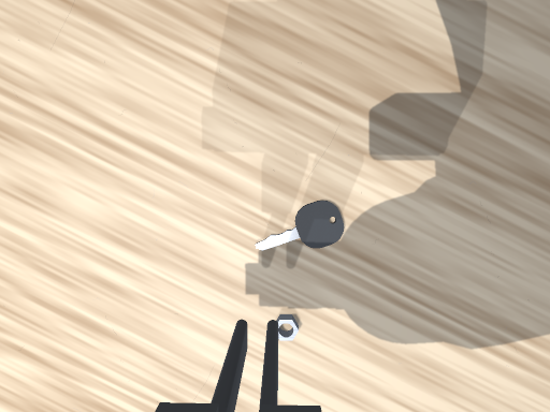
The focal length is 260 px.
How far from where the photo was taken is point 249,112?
5.95 inches

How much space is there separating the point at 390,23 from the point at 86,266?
22.7 centimetres

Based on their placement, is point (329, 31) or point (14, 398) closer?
point (329, 31)

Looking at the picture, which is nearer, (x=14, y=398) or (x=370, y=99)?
(x=370, y=99)

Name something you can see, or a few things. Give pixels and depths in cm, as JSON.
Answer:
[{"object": "nut", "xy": [290, 333], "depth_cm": 15.8}, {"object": "key", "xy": [310, 227], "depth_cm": 15.2}]

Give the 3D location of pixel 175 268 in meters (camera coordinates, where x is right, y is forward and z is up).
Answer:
(-0.061, 0.162, -0.038)

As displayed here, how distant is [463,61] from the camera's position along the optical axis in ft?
0.47

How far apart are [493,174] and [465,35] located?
77 mm

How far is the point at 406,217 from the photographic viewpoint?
15.3cm

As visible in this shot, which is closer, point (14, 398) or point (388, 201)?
point (388, 201)

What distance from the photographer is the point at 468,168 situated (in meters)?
0.15

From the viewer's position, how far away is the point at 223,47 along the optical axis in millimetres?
149

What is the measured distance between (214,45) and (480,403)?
0.26 metres

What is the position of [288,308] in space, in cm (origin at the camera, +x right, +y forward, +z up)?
(0.8, 16.1, -6.2)

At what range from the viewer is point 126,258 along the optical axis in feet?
0.53

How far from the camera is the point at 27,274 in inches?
6.55

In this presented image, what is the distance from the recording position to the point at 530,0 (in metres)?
0.14

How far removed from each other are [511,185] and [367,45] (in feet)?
0.37
